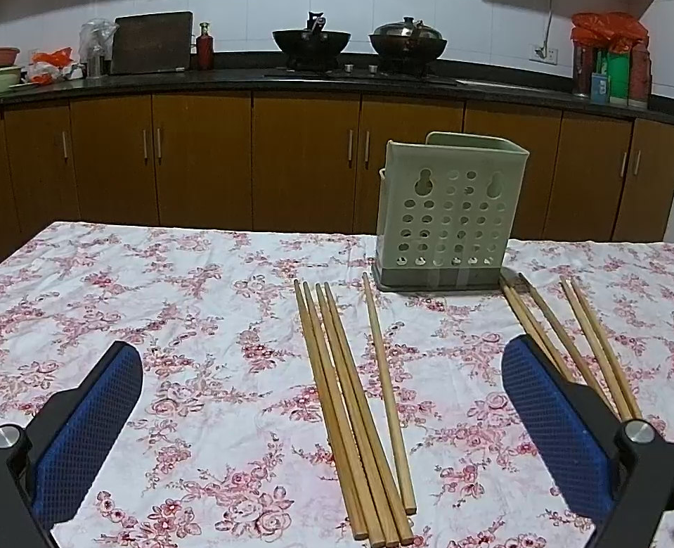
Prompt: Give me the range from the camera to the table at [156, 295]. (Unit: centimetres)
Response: 39.0 cm, roughly.

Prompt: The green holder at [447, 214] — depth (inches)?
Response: The camera is 15.4 in from the green holder at [447, 214].

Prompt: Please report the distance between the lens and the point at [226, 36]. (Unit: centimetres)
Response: Close to 179.9 cm.

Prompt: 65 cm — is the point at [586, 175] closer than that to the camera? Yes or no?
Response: no

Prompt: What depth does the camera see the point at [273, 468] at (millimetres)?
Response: I'd estimate 235 mm.

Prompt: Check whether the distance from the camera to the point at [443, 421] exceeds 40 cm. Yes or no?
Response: no

